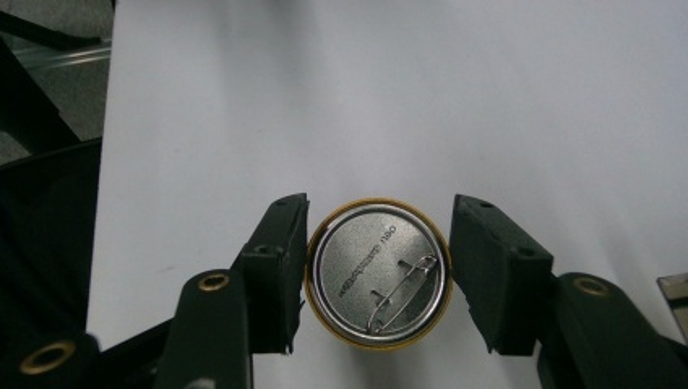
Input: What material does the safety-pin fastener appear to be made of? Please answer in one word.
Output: Metal
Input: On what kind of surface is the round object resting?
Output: A plain white tabletop
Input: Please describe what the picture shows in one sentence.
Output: A round pin badge lies face down, with its fastener visible, between the two black jaws of a gripper above a white surface.
Input: Estimate the round pin badge located at column 377, row 273's real width, not how big it looks in the image.
Output: 1.4 in
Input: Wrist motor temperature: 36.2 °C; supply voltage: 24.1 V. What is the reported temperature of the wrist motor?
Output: 36.2 °C
